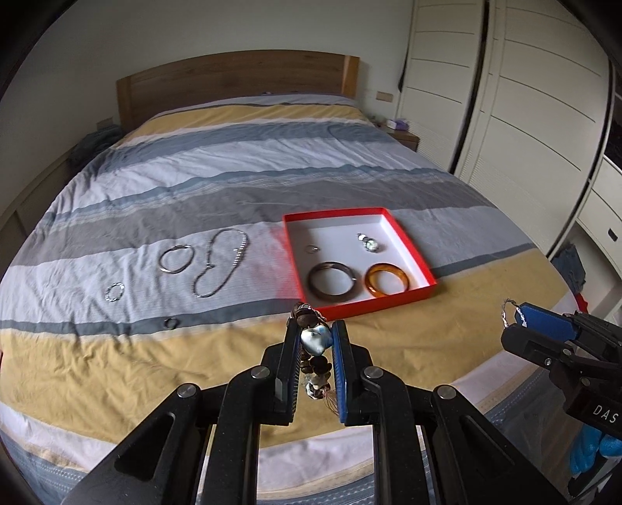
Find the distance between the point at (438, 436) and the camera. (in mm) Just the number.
49
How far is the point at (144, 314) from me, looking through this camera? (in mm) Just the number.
288
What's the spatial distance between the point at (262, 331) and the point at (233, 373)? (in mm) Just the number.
68
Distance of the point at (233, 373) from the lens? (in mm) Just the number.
250
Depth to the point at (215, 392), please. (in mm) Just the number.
71
